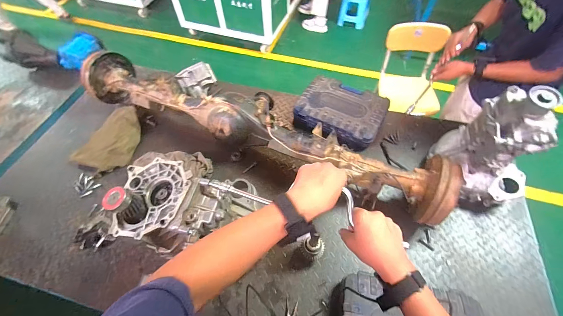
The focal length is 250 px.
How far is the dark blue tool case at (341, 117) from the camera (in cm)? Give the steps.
Edge pixels: (300, 96), (381, 128)
Real size ≈ 39.0 cm
Size in pixels = √((381 - 300)² + (128 - 96)²) = 87 px
Depth = focal length × real size / size in pixels = 250 × 39.0 / 87 = 112.1 cm
